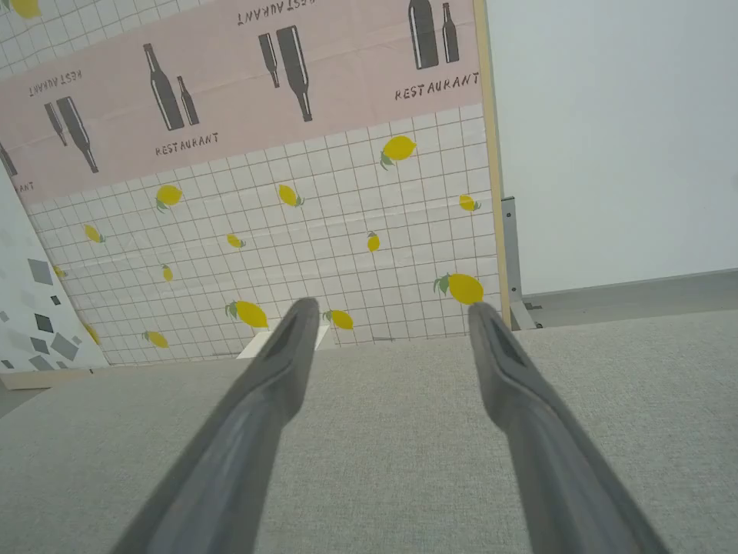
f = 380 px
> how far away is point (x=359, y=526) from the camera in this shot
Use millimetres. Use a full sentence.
Point (x=359, y=526) lies at roughly 244 millimetres from the camera.
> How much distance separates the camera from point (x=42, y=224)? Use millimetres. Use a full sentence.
Along the camera's viewing axis, point (x=42, y=224) is 1065 millimetres out.
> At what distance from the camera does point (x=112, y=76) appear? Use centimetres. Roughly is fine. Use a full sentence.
From where the picture was taken, point (x=112, y=76) is about 87 centimetres away.
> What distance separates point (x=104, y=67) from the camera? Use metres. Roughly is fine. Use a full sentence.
Point (x=104, y=67) has a depth from the camera of 0.86 metres.
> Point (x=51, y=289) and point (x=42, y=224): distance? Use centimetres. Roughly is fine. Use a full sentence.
Point (x=51, y=289) and point (x=42, y=224) are 21 centimetres apart.
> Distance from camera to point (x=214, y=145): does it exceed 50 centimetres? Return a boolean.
true
